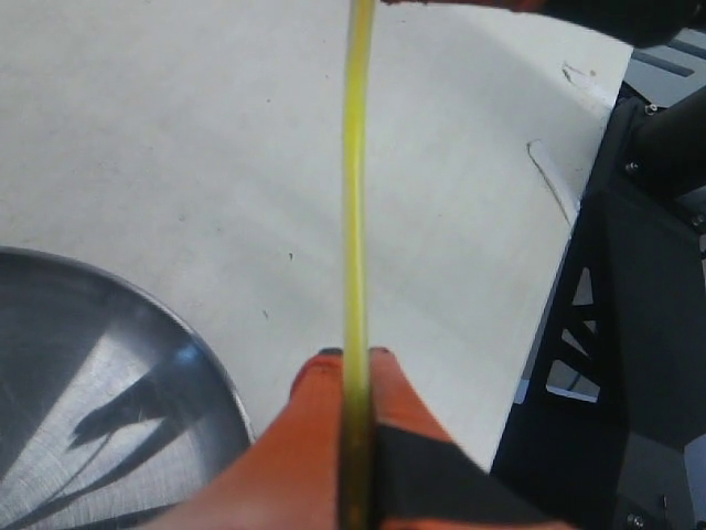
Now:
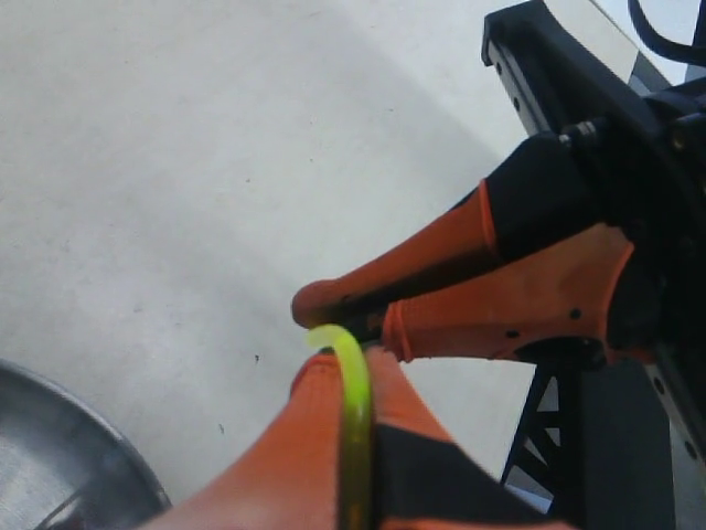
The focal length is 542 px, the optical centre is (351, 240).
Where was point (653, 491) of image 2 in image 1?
[695, 371]
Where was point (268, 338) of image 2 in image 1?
[300, 239]
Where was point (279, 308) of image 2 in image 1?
[308, 213]
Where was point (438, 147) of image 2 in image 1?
[454, 54]
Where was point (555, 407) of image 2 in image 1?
[589, 300]
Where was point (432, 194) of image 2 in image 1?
[450, 101]
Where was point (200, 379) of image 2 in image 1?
[242, 275]
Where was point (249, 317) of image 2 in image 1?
[281, 221]
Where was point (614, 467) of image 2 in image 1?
[653, 349]
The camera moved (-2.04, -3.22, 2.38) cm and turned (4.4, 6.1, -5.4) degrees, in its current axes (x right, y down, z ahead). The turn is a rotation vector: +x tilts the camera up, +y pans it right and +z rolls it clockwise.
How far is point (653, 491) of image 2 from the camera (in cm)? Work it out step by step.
Match in image 1: (695, 371)
Lens distortion: small
Corrected for the turn = (695, 371) rotated by (-4.4, -6.1, 5.4) degrees = (611, 435)
Disparity in y = 435 − 491 = -56 px
Pixels from centre = 435 − 240 = 195 px
Depth = (focal length × move down − pixels from centre × move ahead) ÷ disparity = (542 × (-3.22) − 195 × 2.38) ÷ (-56) = (-1745.24 − 464.1) ÷ (-56) = -2209.34 ÷ (-56) = 39.5 cm
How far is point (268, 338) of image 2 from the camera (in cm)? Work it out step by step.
Match in image 1: (300, 239)
Lens distortion: small
Corrected for the turn = (300, 239) rotated by (-4.4, -6.1, 5.4) degrees = (239, 273)
Disparity in y = 273 − 338 = -65 px
Pixels from centre = 273 − 240 = 33 px
Depth = (focal length × move down − pixels from centre × move ahead) ÷ disparity = (542 × (-3.22) − 33 × 2.38) ÷ (-65) = (-1745.24 − 78.54) ÷ (-65) = -1823.78 ÷ (-65) = 28.1 cm
